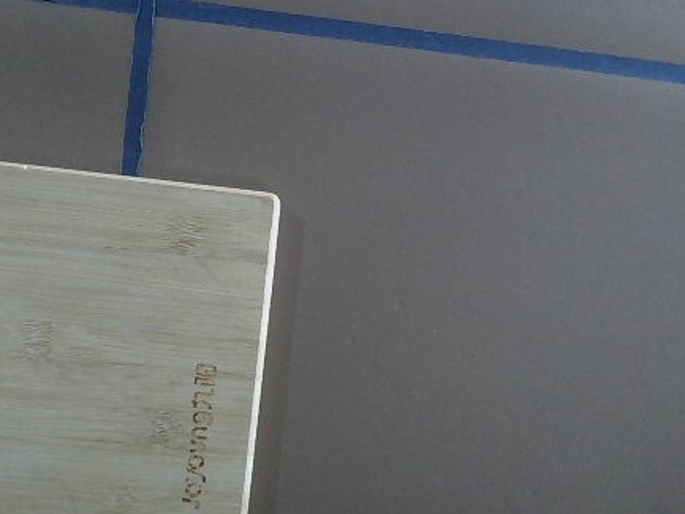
### Can you measure the surface at (655,505) to the surface at (314,203), in cm? Just the number.
24.1

### Can you measure the surface at (49,353) to the surface at (11,198), in cm? Just the number.
7.6

### Can you measure the surface at (48,268) to the surface at (190,138), in cm? Just the number.
9.2

